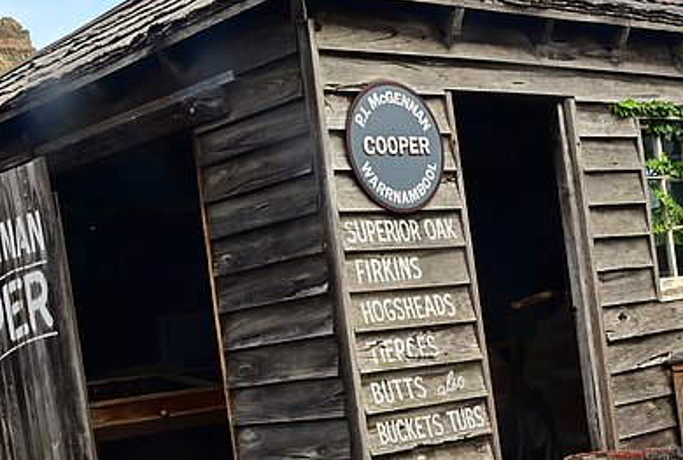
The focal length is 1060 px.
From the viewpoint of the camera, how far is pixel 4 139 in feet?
25.8

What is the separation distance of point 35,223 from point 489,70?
3.16 metres

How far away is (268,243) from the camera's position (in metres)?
5.74

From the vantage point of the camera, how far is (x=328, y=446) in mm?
5378

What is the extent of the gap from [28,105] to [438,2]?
9.51ft

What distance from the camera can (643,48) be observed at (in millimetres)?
7651

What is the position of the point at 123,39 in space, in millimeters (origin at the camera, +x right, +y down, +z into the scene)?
(-1340, -1167, 6675)

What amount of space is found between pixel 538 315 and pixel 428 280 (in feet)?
17.4

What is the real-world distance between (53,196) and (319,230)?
8.36 ft

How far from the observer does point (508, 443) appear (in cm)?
1063

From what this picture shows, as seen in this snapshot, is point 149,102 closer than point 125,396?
Yes

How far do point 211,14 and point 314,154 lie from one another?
0.94 metres

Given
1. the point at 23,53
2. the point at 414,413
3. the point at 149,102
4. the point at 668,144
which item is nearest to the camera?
the point at 414,413

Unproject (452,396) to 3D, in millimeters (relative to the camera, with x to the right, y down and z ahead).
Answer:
(611, 913, 5738)

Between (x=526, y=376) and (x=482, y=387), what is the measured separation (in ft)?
15.6

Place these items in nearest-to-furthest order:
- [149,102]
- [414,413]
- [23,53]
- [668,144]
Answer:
[414,413], [149,102], [668,144], [23,53]

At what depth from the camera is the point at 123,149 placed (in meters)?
6.70

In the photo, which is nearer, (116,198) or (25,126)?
(25,126)

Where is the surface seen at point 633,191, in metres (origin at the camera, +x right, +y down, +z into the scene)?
(2.03, -0.27, 7.37)

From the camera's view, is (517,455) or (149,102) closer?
(149,102)

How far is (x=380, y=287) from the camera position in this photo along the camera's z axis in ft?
18.0

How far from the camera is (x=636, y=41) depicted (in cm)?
760

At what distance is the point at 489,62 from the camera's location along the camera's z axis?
6.43 m
